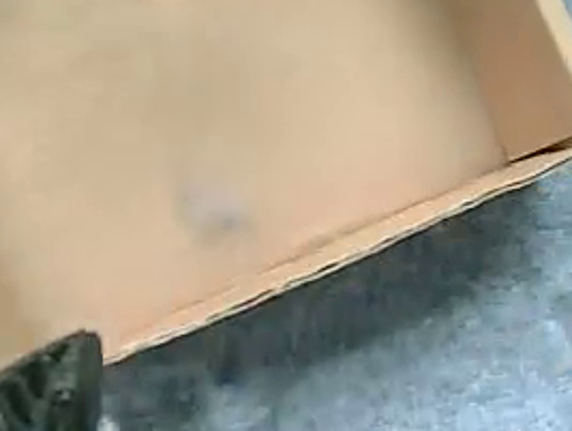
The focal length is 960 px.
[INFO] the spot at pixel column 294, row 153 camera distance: 26.0 centimetres
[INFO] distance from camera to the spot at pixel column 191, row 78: 25.8 centimetres
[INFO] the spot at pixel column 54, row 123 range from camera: 25.3 centimetres
